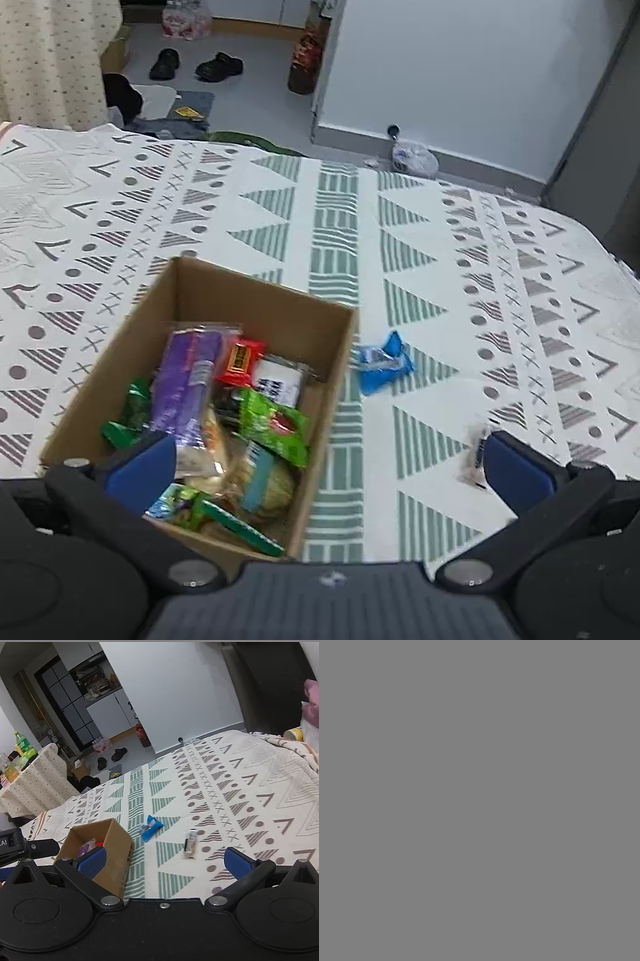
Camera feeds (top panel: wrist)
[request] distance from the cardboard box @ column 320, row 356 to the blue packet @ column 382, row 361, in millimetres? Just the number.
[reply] 63
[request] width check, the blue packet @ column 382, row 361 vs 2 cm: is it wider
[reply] yes
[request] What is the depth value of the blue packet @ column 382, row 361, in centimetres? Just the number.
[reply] 41.9
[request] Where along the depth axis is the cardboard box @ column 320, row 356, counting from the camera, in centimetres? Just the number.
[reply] 39.1
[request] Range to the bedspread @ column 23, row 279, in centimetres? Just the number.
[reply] 42.5
